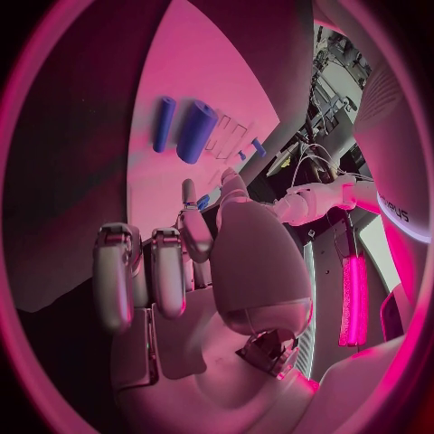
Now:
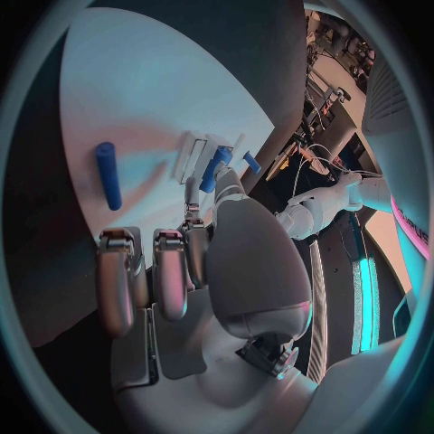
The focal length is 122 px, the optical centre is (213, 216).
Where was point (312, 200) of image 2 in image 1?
[308, 191]
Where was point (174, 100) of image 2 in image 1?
[216, 84]
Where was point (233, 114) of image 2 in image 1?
[250, 103]
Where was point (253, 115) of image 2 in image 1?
[264, 107]
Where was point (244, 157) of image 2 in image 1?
[253, 142]
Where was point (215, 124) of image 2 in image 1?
[236, 108]
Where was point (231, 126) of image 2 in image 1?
[247, 112]
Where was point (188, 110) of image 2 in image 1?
[222, 93]
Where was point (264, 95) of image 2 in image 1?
[274, 93]
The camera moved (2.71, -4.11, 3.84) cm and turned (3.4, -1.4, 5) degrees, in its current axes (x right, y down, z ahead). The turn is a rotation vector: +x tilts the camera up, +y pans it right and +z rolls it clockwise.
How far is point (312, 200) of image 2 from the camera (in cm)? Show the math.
Match in image 1: (308, 191)
Lens distortion: too large to triangulate
Depth ≈ 30.6 cm
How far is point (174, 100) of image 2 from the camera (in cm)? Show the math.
Match in image 1: (216, 84)
Lens distortion: too large to triangulate
Depth ≈ 8.1 cm
